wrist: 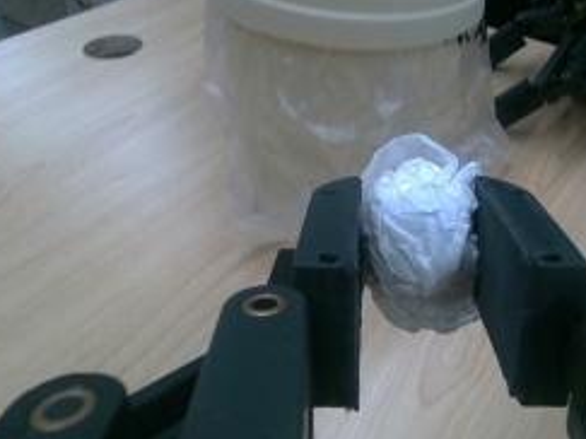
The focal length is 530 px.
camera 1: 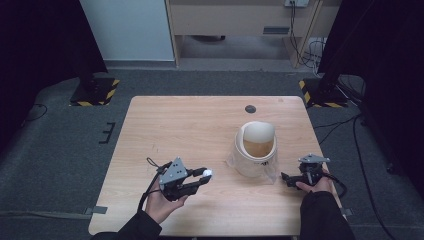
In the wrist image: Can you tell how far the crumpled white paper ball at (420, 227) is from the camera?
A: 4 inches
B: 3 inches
A
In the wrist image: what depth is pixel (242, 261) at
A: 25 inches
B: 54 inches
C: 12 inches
C
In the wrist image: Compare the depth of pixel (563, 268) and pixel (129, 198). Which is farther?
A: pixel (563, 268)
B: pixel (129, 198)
B
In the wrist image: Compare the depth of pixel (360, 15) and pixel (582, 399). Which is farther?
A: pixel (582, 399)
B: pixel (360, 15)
B
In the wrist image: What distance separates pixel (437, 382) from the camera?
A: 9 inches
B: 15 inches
A
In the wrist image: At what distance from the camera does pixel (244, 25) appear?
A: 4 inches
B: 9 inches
B
